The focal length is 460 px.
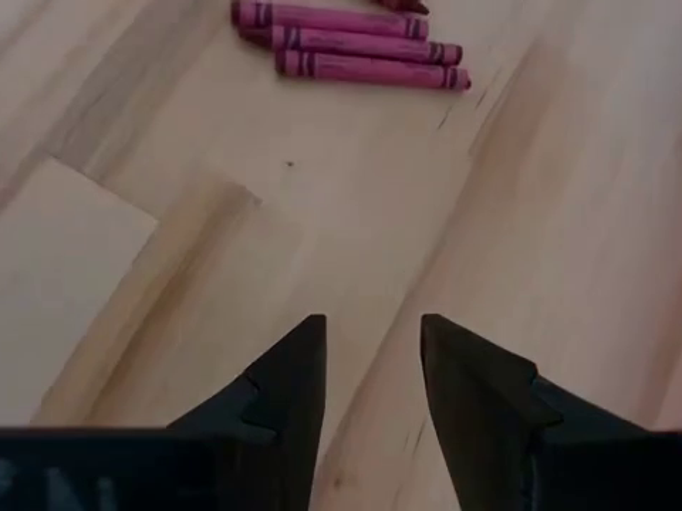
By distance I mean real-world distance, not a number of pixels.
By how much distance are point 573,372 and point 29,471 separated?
212 millimetres

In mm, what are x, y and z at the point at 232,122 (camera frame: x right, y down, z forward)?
(-40, -49, 170)

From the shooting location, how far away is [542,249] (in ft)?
0.668

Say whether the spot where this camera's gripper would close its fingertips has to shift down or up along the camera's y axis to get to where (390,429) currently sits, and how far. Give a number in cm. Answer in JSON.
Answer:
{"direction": "down", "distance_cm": 4.6}

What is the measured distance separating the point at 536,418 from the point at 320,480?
0.125m

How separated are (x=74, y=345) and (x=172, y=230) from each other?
0.049 meters

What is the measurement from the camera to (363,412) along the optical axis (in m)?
0.173

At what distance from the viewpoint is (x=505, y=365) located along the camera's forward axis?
0.078 metres

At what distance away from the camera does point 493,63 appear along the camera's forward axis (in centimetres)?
20.7

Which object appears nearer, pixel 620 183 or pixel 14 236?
pixel 14 236

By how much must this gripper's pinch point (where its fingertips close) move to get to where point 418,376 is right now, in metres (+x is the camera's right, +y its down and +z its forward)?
(0.021, 0.028, 0.071)

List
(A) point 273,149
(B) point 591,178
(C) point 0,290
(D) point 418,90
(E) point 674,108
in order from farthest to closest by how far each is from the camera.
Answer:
(E) point 674,108 → (B) point 591,178 → (D) point 418,90 → (A) point 273,149 → (C) point 0,290

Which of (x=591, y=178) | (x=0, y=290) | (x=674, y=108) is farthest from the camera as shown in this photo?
(x=674, y=108)

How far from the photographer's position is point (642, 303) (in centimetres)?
21.7

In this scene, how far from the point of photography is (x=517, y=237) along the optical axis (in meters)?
0.200

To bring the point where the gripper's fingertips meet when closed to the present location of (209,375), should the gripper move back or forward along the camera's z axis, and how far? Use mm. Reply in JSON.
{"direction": "forward", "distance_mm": 49}

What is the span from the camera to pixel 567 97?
0.711ft

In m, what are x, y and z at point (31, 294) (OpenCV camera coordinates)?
(-0.099, 0.013, 0.146)

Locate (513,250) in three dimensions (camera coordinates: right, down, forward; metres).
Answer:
(0.075, -0.002, 0.199)

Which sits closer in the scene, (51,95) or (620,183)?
(51,95)

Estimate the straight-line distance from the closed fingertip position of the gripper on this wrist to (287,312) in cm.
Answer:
6.6

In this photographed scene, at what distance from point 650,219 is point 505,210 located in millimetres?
83

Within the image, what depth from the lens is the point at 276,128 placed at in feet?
0.573

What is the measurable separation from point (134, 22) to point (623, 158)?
0.222m

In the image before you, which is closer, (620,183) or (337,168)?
(337,168)

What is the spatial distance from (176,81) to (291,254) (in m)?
0.075

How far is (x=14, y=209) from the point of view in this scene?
0.483ft
